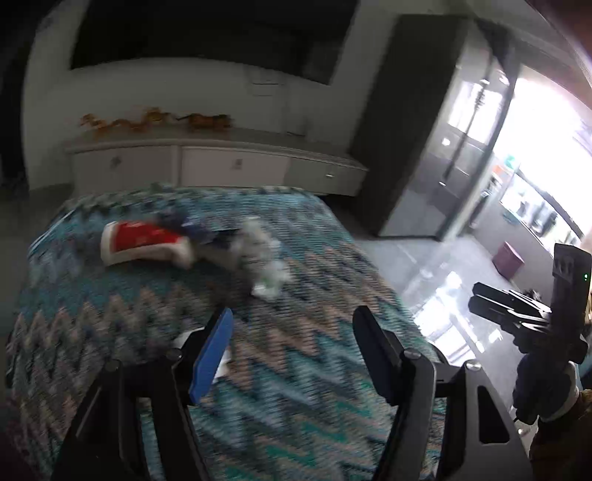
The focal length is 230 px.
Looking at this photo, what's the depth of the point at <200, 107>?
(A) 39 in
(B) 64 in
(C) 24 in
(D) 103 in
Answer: (A)
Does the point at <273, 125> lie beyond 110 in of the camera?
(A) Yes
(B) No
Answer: (B)
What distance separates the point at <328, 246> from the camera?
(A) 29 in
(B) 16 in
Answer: (B)
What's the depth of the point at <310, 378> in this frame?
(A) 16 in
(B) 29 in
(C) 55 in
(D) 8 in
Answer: (D)
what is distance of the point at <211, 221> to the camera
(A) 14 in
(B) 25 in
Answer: (A)
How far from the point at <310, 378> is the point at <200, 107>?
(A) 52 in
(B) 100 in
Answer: (A)
